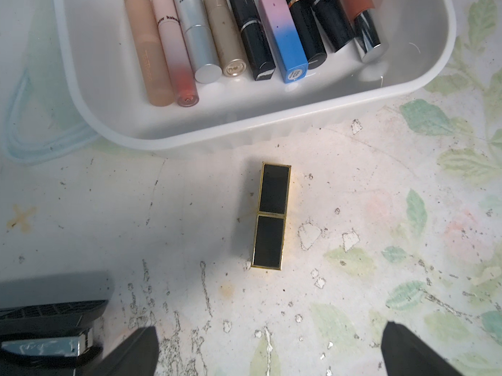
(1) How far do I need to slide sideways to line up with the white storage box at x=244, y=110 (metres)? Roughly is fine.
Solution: 0.02 m left
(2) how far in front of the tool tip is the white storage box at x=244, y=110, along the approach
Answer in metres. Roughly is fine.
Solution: 0.16 m
